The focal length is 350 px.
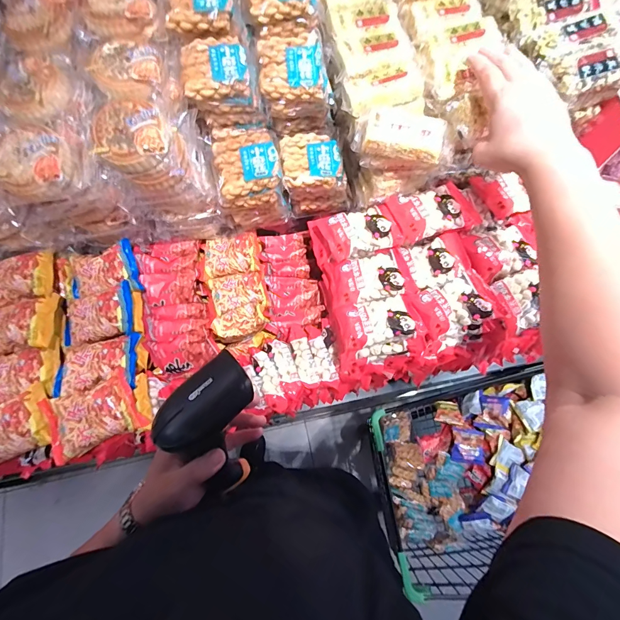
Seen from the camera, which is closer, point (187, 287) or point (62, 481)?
point (187, 287)

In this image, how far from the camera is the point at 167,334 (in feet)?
1.663

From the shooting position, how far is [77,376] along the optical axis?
0.424 metres

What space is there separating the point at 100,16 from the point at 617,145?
2.130 feet

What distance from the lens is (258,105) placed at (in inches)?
17.12

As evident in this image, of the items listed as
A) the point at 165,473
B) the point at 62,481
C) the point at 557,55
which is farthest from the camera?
the point at 62,481

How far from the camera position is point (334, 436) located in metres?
1.395

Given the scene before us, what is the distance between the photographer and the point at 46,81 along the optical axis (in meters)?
0.386

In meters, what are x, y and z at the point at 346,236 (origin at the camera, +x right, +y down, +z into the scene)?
(0.049, -0.099, 0.472)

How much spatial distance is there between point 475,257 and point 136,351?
1.575 feet

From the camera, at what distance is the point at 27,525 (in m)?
1.296

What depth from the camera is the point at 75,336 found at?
453 millimetres

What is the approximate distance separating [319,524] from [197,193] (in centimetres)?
40.8

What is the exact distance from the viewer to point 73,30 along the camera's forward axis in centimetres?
40.3

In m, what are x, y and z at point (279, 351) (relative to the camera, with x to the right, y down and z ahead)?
(-0.043, 0.058, 0.497)

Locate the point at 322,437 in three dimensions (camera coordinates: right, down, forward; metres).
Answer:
(0.051, 0.507, 1.397)

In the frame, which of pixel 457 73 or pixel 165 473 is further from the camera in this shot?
pixel 457 73

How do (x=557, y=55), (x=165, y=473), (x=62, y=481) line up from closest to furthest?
(x=165, y=473) < (x=557, y=55) < (x=62, y=481)

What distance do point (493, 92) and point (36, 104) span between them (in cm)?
48.4

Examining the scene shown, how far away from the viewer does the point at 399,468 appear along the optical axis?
0.912 m

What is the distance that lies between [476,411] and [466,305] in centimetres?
63.4

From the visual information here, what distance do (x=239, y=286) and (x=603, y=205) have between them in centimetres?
43.0

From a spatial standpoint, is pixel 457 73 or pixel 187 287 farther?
pixel 187 287
